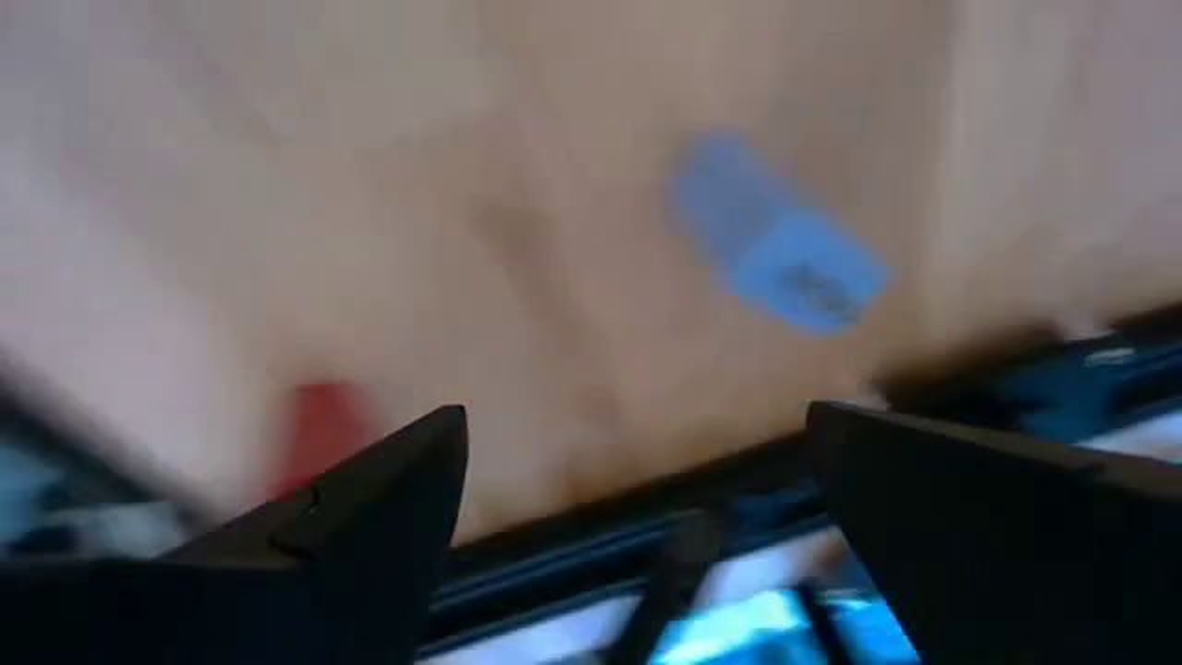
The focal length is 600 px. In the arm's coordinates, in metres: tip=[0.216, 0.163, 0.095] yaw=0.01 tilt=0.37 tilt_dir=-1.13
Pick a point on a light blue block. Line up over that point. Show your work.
Light blue block: at (795, 265)
Spot straight below the gripper: (569, 173)
Gap right in the image ≈ 0.053 m
Gap up in the image ≈ -0.005 m
Image right, in the arm's axes = (cos(yaw), sin(yaw)) = (cos(0.01), sin(0.01)) = (1.000, 0.010)
Image up, in the arm's axes = (-sin(yaw), cos(yaw)) = (-0.010, 1.000)
Move = gap right × image right + gap up × image up = 0.053 × (1.000, 0.010) + (-0.005) × (-0.010, 1.000) = (0.053, -0.004) m
Goal = tip + move = (0.216, 0.163) + (0.053, -0.004) = (0.269, 0.159) m
Length of the move = √(0.053² + (-0.004)²) = 0.053 m
Already lined up (within 0.02 m)? 0.053 ≥ 0.02, so no
